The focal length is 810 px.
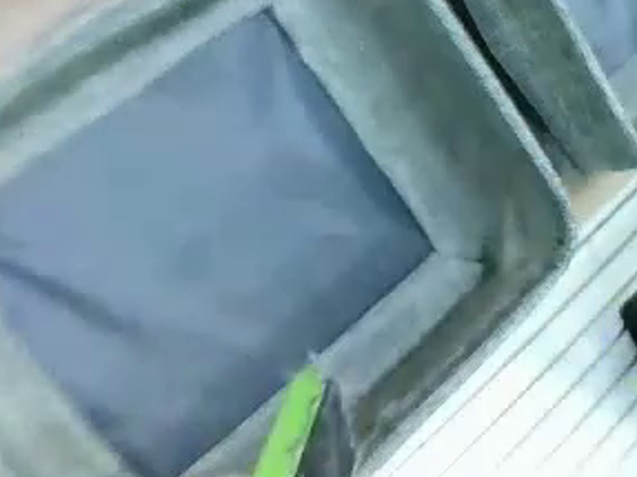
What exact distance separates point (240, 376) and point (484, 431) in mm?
288

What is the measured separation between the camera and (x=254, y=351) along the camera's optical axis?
0.408m

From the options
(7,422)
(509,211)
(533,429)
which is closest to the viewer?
(7,422)

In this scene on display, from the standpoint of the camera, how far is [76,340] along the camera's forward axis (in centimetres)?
37.5

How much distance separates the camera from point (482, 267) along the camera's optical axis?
1.472 feet

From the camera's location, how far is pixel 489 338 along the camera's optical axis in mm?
374

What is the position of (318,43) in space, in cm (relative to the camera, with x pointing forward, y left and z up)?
(42.6, 0.1, 10.5)

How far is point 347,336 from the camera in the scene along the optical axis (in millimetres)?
426

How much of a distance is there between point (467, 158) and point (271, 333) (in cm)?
14.3

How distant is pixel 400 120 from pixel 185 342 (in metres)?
0.167

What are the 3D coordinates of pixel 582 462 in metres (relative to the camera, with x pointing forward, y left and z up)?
(0.657, -0.224, -0.199)

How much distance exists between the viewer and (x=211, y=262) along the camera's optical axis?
0.402m

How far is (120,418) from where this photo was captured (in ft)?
1.251

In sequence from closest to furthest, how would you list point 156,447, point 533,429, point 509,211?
point 156,447 < point 509,211 < point 533,429

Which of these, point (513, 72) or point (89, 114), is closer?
point (89, 114)

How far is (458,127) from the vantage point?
43.0 centimetres

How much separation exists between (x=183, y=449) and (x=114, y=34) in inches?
7.89

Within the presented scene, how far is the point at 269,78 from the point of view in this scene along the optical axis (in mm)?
419

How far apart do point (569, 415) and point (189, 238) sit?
1.328ft

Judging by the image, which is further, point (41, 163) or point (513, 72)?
point (513, 72)

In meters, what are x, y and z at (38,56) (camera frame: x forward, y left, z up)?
(0.295, 0.110, 0.068)

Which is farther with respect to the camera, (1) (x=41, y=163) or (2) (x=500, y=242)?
(2) (x=500, y=242)

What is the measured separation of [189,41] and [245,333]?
0.150 m
